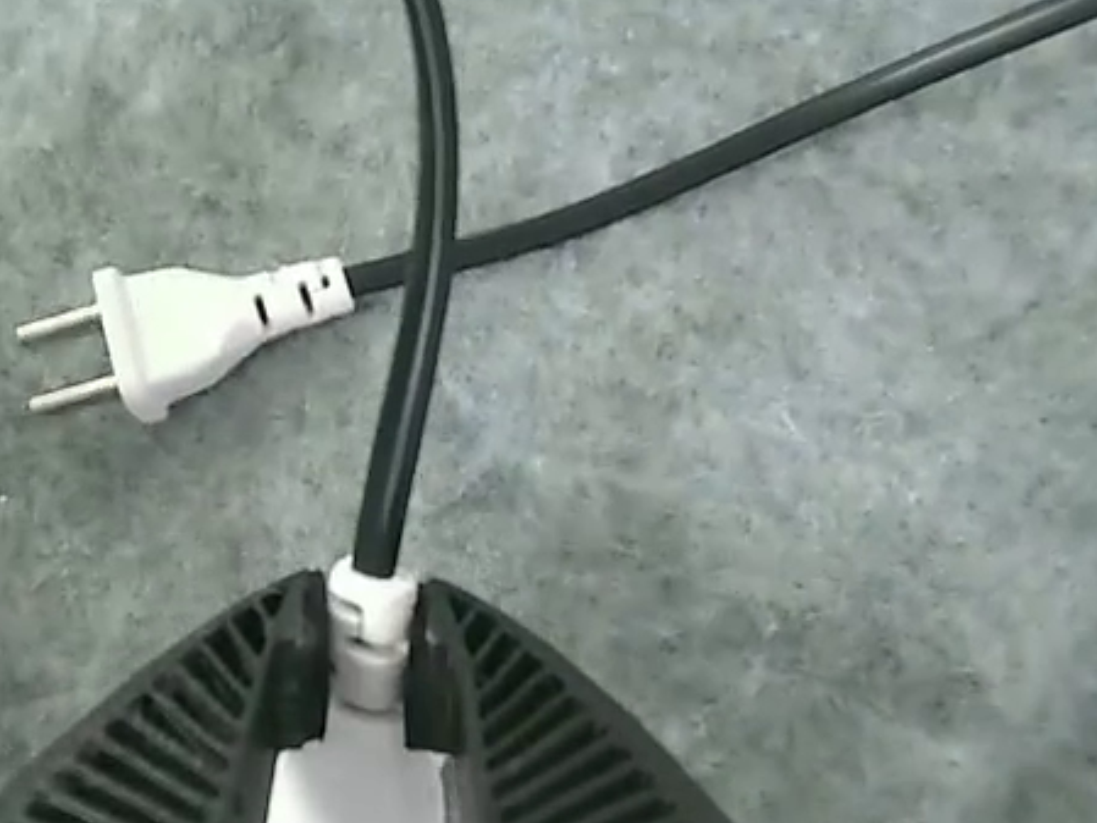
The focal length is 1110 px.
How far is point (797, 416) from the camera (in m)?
0.190
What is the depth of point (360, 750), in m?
0.132
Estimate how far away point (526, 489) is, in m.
0.191
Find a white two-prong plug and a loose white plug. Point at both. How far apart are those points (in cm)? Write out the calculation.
White two-prong plug: at (350, 802), depth ≈ 13.5 cm
Loose white plug: at (191, 326), depth ≈ 18.7 cm
Difference in the image plane ≈ 6.9 cm
Depth difference = 18.7 − 13.5 = 5.2 cm
Distance = √(difference in the image plane² + depth difference²) = √(6.9² + 5.2²) = 8.6 cm
